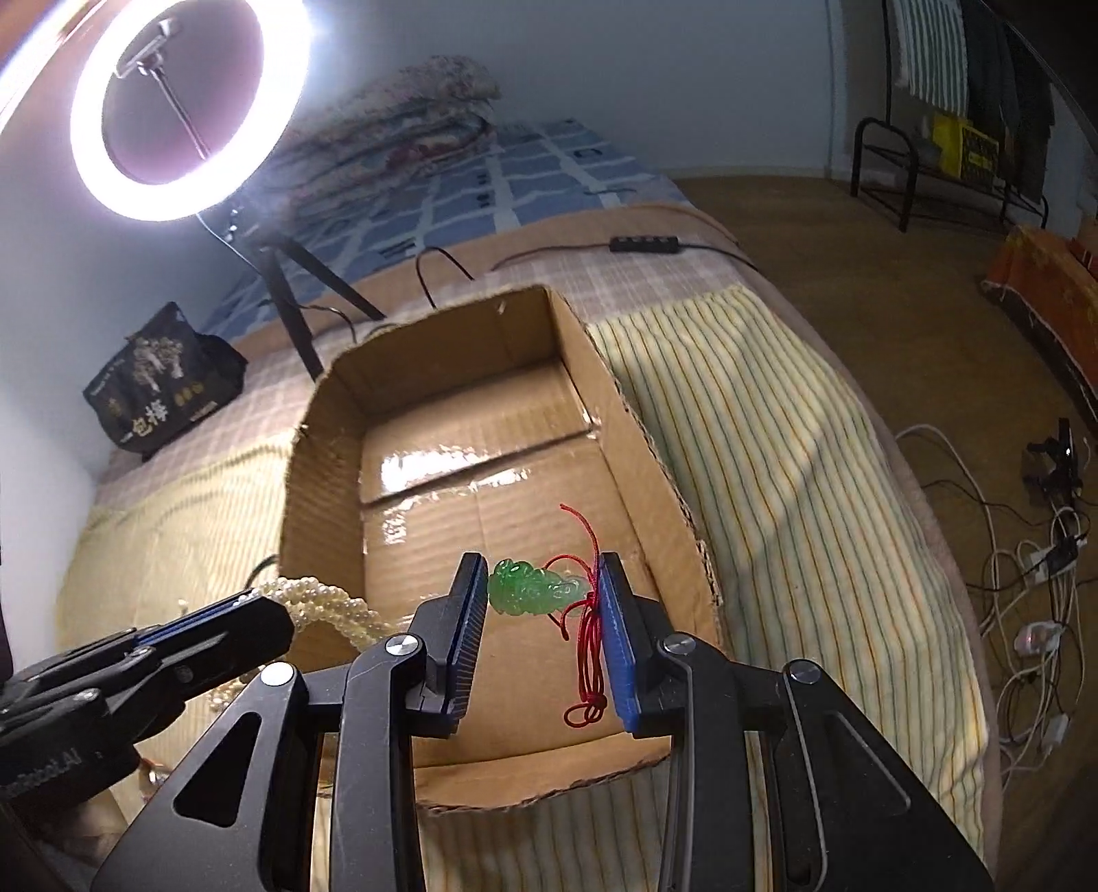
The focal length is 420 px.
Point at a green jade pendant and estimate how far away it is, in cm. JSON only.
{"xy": [520, 589], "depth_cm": 12.0}
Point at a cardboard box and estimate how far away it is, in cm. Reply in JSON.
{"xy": [447, 435], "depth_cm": 27.4}
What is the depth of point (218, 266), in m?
0.775
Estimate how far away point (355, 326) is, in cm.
42.3
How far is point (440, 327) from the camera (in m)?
0.268
